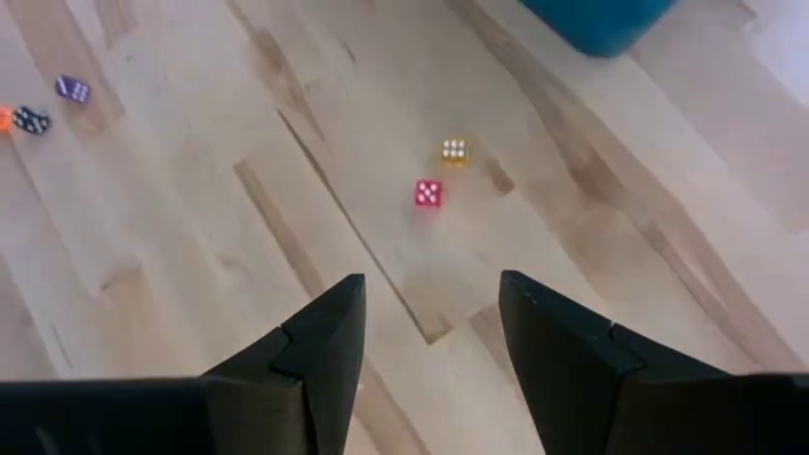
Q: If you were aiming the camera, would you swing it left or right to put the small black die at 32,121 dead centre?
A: left
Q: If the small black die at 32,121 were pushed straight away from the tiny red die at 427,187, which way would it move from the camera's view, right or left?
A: left
